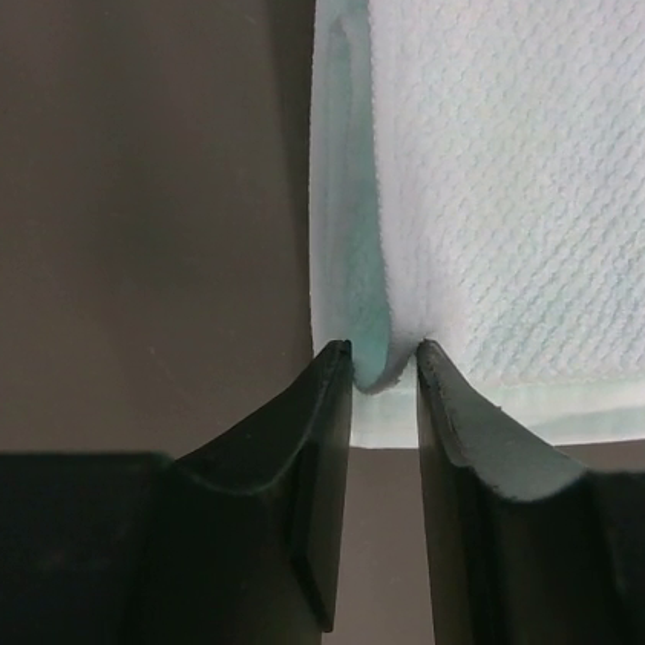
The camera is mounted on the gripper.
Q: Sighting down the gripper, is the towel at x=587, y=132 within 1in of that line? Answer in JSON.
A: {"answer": false}
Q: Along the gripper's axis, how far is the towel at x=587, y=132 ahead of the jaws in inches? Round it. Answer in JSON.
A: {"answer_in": 2}
